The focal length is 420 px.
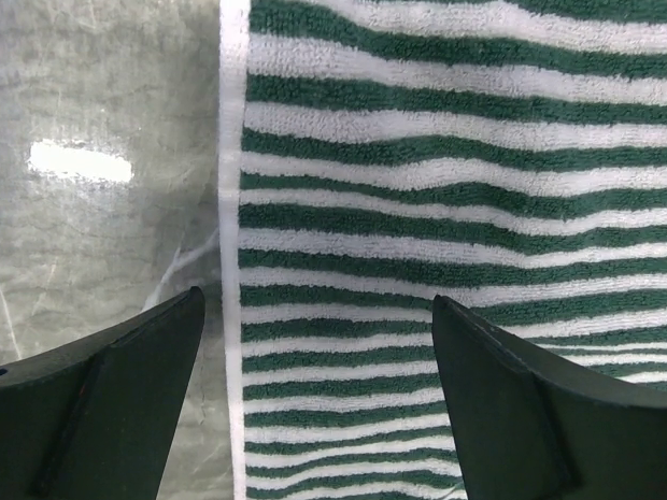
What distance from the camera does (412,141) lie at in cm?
13.2

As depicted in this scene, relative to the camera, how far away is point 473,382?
10.5 centimetres

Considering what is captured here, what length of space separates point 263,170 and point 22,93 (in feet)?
0.229

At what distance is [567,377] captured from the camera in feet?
0.253

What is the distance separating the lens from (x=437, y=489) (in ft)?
0.716

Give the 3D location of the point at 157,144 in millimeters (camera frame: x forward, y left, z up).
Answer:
(130, 54, 33)

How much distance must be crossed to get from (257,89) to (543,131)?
0.095m

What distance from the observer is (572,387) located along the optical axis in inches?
2.76

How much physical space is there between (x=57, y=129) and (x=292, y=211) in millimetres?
73

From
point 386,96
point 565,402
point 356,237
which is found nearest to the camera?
point 565,402

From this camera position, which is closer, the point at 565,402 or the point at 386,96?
the point at 565,402

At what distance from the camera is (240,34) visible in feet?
0.370

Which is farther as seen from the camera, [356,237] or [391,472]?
[391,472]

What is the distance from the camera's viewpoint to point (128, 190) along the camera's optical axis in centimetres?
13.4

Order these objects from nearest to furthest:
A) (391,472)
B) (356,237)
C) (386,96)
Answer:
(386,96)
(356,237)
(391,472)

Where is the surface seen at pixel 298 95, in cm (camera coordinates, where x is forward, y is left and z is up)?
(11.9, 1.0, 4.4)

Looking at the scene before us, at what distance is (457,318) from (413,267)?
38 mm

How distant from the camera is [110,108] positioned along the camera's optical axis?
123mm

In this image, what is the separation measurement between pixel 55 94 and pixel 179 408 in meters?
0.099

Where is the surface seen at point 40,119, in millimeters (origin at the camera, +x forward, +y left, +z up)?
(121, 85, 38)

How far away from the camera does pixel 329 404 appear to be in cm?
18.3

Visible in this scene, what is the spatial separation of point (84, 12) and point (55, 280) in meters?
0.085
